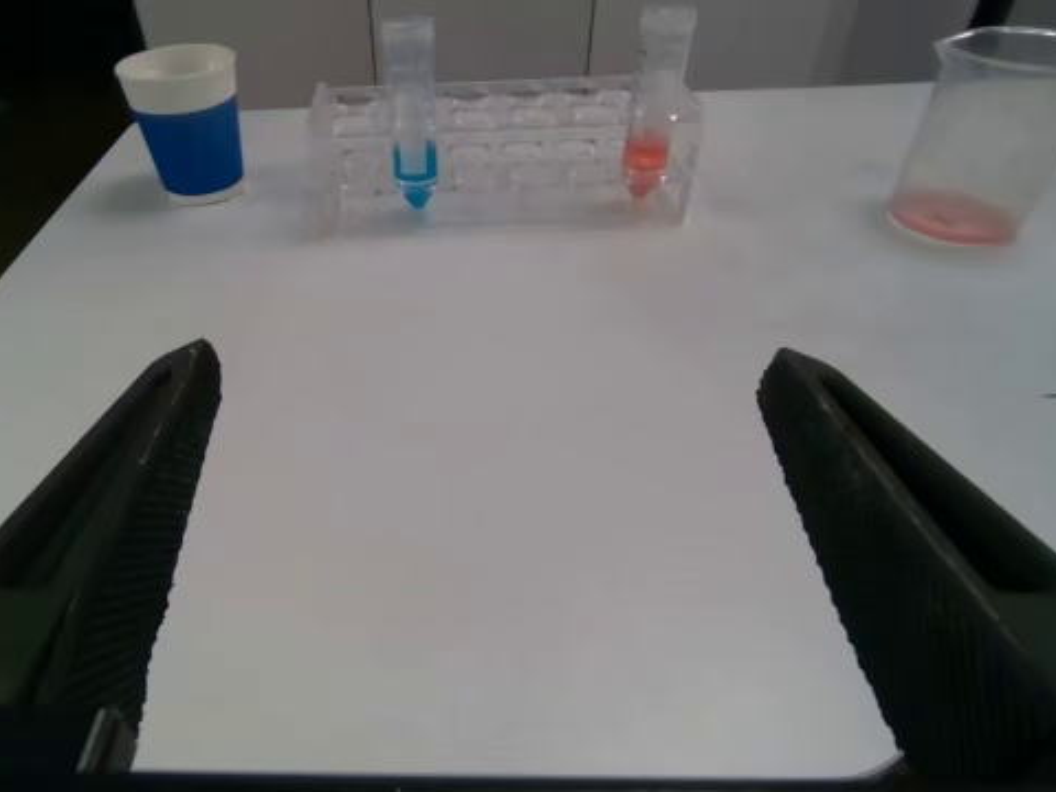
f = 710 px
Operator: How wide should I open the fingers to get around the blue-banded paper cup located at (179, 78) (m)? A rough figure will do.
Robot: 0.06
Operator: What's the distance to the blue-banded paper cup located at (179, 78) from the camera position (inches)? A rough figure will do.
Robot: 17
